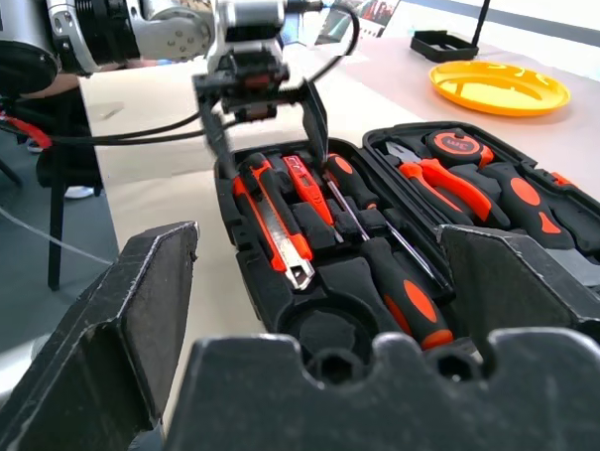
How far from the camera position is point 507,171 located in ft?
1.167

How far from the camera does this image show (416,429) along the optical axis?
0.042 m

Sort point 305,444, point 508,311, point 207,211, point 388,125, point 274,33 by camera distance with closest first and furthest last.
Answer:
point 305,444, point 508,311, point 274,33, point 207,211, point 388,125

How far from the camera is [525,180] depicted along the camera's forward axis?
1.156 ft

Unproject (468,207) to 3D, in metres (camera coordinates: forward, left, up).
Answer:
(0.326, -0.140, 0.016)

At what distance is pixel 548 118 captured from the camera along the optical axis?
52.6 centimetres

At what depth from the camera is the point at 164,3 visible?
12.31 inches

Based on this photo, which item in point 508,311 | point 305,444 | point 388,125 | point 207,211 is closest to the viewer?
point 305,444

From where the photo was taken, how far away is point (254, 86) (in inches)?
11.95

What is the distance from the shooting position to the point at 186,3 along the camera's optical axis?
31.9 centimetres

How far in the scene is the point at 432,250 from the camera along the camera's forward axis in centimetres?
28.3

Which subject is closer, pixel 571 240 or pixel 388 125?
pixel 571 240

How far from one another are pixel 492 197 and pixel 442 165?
0.226 ft

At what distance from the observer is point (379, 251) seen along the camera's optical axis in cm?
27.7

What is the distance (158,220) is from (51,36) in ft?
0.550

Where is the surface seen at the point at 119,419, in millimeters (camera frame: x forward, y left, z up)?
(64, 30, -32)

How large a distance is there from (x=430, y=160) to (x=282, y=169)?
13.9 centimetres

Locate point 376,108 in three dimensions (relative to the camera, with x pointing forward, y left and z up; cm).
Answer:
(52.9, -10.3, 15.8)

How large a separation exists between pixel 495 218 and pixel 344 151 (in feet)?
0.500

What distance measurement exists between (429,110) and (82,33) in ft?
1.367

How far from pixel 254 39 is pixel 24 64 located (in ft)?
0.586

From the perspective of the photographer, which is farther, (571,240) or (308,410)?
(571,240)

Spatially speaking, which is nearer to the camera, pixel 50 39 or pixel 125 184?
pixel 50 39
